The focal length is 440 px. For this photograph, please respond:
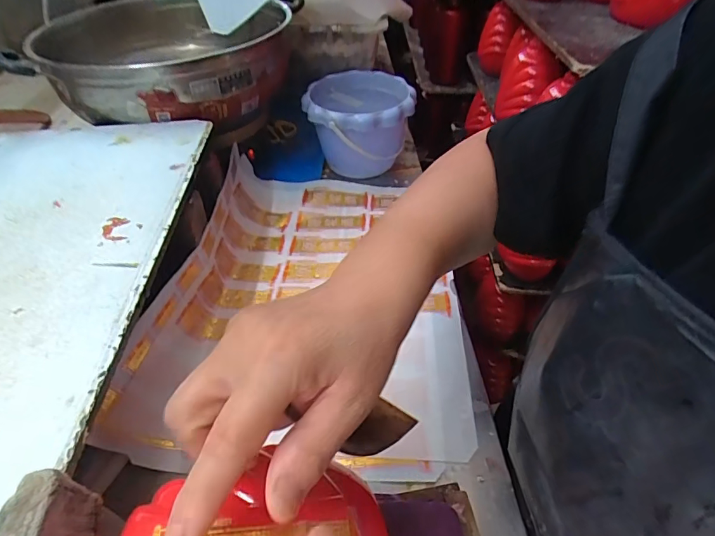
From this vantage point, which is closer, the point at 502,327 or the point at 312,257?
the point at 312,257

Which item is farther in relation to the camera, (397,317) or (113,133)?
(113,133)

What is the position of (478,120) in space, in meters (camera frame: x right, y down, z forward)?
(0.280, -0.341, 1.024)

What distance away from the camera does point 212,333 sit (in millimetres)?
468

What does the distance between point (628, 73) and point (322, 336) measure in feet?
0.744

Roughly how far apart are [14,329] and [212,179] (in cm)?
24.4

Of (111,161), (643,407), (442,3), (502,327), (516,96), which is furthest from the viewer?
(442,3)

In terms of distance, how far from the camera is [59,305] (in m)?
0.332

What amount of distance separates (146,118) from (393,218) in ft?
1.234

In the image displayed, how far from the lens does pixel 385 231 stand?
0.950 feet

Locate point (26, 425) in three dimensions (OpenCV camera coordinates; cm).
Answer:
(-19.8, 9.4, 26.6)

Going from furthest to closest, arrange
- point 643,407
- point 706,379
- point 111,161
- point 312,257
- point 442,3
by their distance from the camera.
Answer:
point 442,3, point 312,257, point 111,161, point 643,407, point 706,379

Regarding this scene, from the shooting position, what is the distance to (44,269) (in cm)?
36.1

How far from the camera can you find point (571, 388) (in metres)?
0.254

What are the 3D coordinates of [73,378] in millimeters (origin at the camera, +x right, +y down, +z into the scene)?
(-182, 71, 285)

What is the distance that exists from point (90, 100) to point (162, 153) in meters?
0.126

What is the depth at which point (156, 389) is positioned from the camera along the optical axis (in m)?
0.400

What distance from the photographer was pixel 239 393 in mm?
187

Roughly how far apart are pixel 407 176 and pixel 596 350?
483 millimetres

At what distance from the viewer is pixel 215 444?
0.179 m

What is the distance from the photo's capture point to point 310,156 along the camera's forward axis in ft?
2.503

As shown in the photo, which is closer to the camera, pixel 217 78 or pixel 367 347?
pixel 367 347

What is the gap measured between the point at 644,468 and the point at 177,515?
0.205 meters
